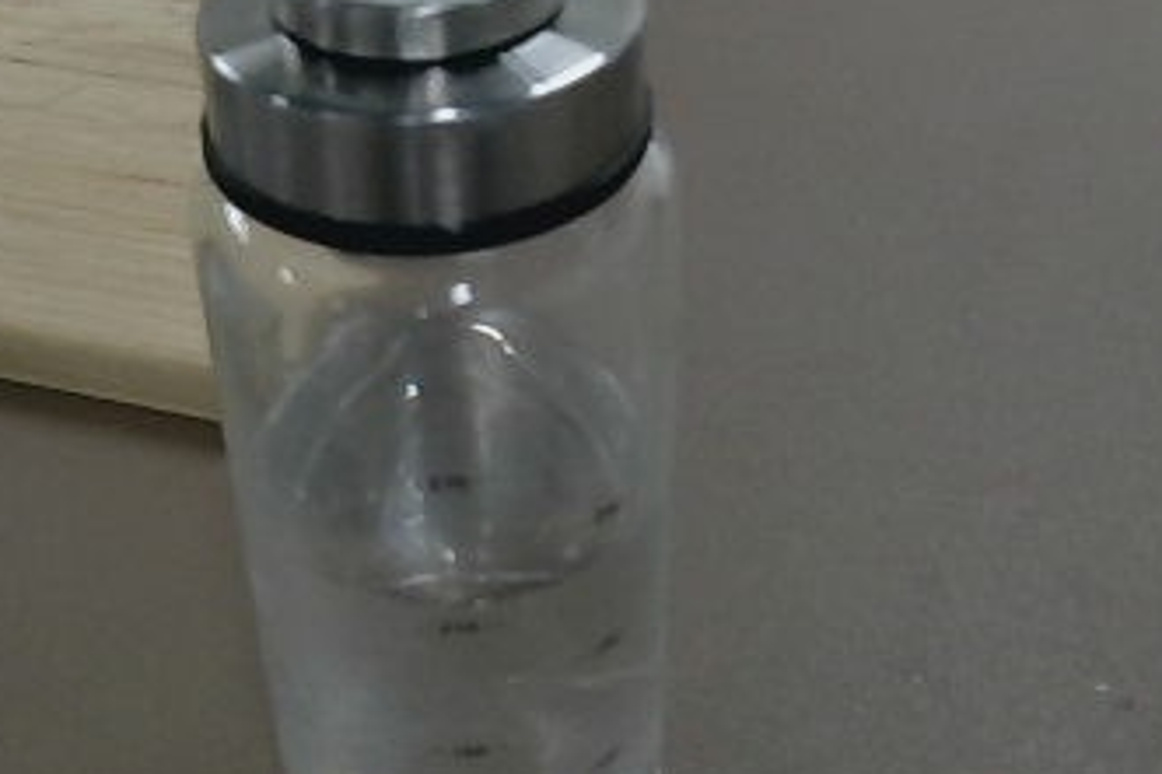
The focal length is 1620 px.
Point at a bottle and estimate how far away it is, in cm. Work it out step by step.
Location: (428, 506)
Opposite edges: (204, 306), (677, 306)
Apparent size = 677 − 204 = 473 px
Real size ≈ 5.7 cm
Distance from the camera = focal length × real size ÷ apparent size = 1620 × 5.7 ÷ 473 = 19.5 cm
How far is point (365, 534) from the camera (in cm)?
19.2
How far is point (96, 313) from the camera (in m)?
0.375
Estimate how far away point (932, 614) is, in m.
0.315
